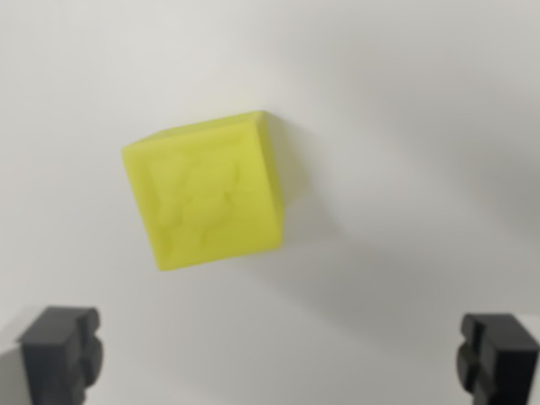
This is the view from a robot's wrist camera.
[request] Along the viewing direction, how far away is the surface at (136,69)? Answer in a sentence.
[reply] The surface at (136,69) lies at roughly 224mm from the camera.
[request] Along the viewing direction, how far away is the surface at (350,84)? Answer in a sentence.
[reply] The surface at (350,84) lies at roughly 222mm from the camera.
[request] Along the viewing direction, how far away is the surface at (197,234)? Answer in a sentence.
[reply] The surface at (197,234) lies at roughly 192mm from the camera.
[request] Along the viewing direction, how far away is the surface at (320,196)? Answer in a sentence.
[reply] The surface at (320,196) lies at roughly 238mm from the camera.
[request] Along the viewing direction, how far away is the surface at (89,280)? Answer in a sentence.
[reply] The surface at (89,280) lies at roughly 256mm from the camera.
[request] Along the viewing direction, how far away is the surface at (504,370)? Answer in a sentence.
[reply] The surface at (504,370) lies at roughly 89mm from the camera.
